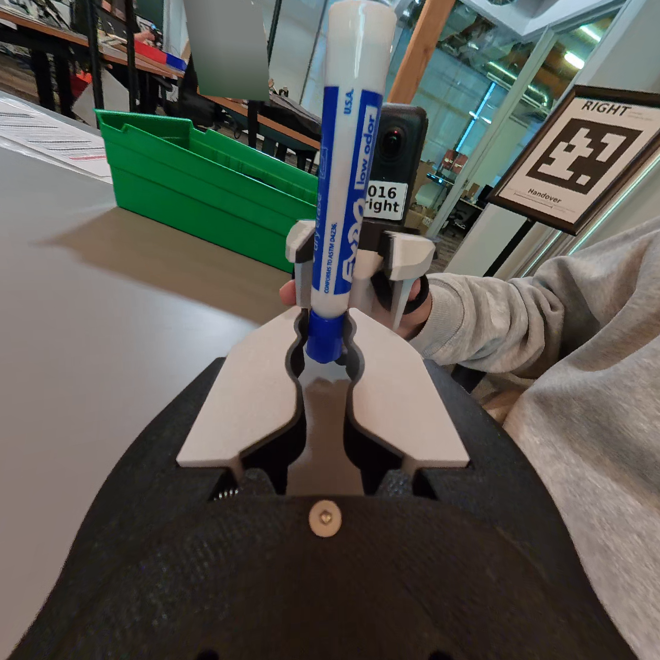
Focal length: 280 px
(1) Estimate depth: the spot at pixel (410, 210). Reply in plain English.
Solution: Its depth is about 167.0 inches.
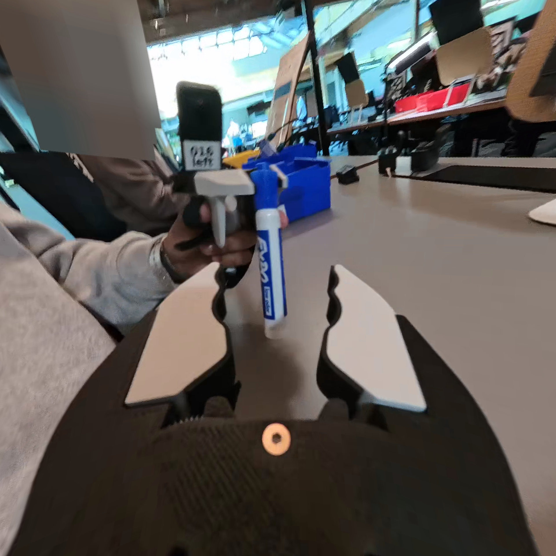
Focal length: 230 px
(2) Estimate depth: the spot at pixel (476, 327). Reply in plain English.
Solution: Its depth is about 8.1 inches.
